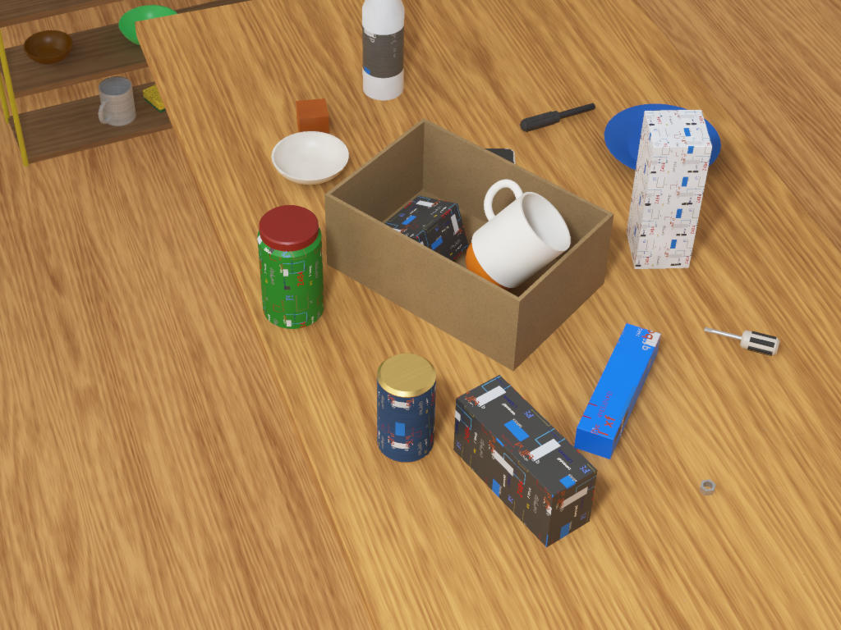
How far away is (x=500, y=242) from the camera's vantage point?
6.034ft

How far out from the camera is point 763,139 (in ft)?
11.678

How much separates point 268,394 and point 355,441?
1196 mm

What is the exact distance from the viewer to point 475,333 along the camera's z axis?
1892 millimetres

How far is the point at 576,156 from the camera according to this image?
217.9cm

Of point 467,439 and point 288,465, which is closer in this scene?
point 467,439

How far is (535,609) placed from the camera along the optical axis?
5.388ft

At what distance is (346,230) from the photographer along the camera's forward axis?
194.2 centimetres

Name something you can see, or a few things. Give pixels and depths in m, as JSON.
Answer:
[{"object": "jar", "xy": [291, 267], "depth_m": 1.847}]

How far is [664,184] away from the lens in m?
1.916

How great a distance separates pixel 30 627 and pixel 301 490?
532mm

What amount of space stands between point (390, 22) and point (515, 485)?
0.775 m

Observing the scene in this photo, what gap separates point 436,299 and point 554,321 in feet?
0.494

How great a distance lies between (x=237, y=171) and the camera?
2142mm

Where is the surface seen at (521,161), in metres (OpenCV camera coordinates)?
(0.142, -0.216, 2.169)

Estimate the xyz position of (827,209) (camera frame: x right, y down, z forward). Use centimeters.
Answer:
(89.3, -23.1, 338.9)

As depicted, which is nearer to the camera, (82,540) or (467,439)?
(467,439)

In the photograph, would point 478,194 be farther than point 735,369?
Yes
